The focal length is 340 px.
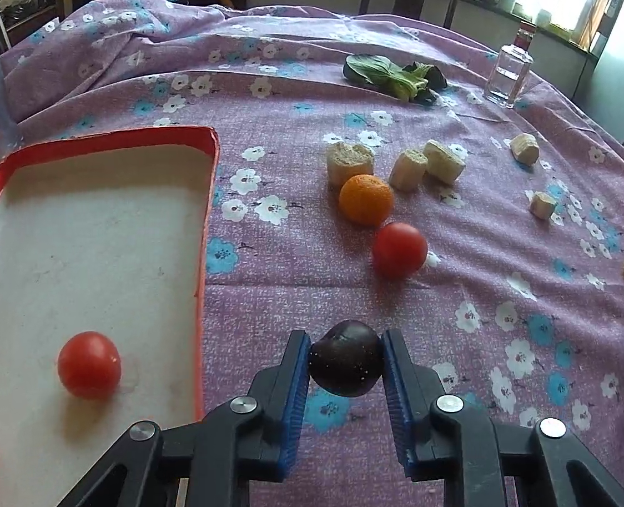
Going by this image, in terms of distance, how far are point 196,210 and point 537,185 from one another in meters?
0.319

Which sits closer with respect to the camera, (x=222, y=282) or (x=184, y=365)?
(x=184, y=365)

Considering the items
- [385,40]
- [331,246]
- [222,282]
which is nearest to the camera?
[222,282]

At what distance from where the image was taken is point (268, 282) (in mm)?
190

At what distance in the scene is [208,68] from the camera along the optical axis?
1.237 feet

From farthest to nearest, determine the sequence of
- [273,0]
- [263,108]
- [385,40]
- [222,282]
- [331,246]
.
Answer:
[273,0], [385,40], [263,108], [331,246], [222,282]

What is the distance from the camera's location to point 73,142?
0.700 feet

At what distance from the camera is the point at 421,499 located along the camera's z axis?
121 mm

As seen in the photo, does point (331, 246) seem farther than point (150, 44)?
No

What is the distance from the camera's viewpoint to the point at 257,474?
0.203 feet

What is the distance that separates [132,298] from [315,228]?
12.1cm

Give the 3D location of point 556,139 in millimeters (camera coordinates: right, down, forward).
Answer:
(333, -159, 363)

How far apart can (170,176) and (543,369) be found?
0.933ft

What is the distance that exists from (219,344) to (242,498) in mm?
118

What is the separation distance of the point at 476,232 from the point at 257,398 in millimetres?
211

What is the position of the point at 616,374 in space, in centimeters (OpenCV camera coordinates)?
(21.5, 8.9, 15.9)

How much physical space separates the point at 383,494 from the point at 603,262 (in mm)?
283

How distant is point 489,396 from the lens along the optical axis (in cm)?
15.4

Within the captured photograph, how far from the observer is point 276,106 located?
1.040 feet

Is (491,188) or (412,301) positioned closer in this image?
(412,301)

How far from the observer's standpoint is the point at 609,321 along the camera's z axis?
19.2cm

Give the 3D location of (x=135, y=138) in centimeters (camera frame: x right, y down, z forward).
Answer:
(-13.7, -8.6, 22.5)

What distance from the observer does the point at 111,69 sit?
12.42 inches
